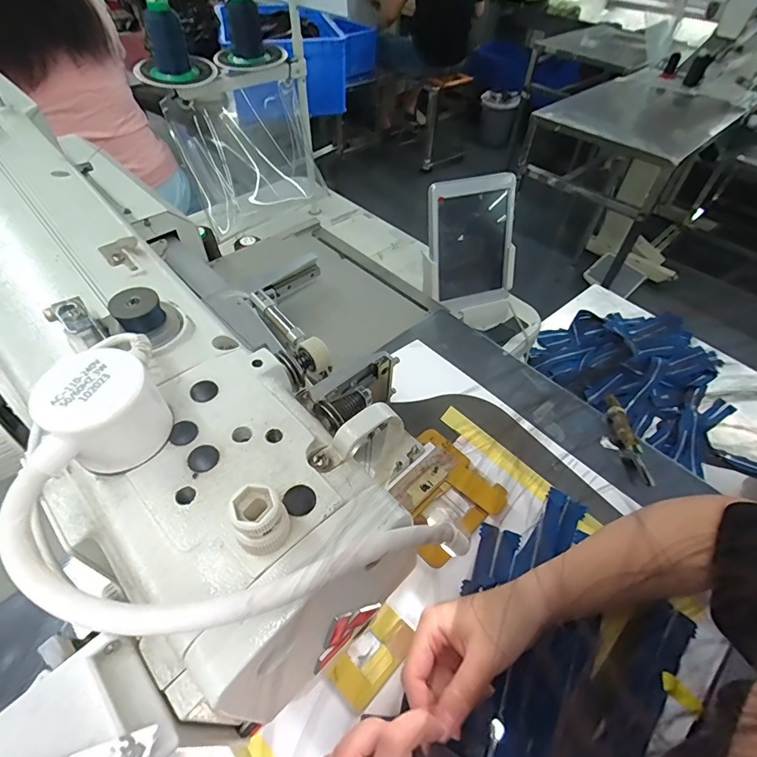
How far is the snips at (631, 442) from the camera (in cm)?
50.3
